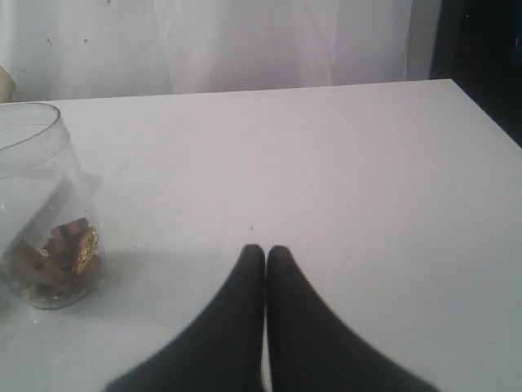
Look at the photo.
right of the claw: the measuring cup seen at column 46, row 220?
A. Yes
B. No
B. No
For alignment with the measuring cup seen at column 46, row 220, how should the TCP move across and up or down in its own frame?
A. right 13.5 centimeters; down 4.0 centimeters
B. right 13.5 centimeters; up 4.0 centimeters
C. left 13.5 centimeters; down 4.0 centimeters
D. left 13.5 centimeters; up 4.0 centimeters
C. left 13.5 centimeters; down 4.0 centimeters
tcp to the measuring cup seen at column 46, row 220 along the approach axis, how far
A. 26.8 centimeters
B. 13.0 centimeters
B. 13.0 centimeters
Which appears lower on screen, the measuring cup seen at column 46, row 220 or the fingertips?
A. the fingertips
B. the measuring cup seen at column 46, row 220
A. the fingertips
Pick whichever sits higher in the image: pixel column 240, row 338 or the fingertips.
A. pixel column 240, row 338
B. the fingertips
B. the fingertips
